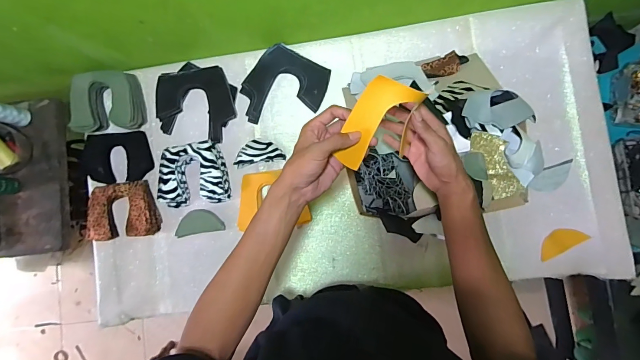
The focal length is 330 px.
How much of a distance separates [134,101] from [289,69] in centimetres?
37.5

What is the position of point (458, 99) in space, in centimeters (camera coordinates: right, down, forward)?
(28.3, -16.4, 66.8)

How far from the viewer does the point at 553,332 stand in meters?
1.332

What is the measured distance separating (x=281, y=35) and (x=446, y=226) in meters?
0.550

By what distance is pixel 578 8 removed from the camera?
28.21 inches

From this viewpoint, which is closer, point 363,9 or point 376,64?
point 363,9

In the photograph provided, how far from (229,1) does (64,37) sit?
389 millimetres

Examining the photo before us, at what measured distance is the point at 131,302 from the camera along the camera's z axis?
30.17 inches

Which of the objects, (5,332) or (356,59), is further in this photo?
(5,332)

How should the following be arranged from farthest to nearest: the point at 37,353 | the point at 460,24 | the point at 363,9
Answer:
the point at 37,353 > the point at 460,24 > the point at 363,9

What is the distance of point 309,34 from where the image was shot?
2.402 ft

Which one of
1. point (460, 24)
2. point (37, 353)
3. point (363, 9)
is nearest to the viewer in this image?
point (363, 9)

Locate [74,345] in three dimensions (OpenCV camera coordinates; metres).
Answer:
(-1.112, 0.751, 1.479)

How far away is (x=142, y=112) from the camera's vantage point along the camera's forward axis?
30.95 inches

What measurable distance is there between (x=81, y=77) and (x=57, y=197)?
0.308 metres

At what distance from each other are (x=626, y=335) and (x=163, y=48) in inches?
49.83

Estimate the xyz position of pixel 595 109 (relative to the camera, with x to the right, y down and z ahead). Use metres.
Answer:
(0.595, -0.151, 0.706)

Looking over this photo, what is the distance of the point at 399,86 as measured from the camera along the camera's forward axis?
377 millimetres

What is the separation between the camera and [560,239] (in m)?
0.702

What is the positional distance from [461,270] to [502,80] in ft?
1.629

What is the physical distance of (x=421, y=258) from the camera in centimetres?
73.4

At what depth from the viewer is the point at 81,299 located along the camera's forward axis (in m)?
1.511
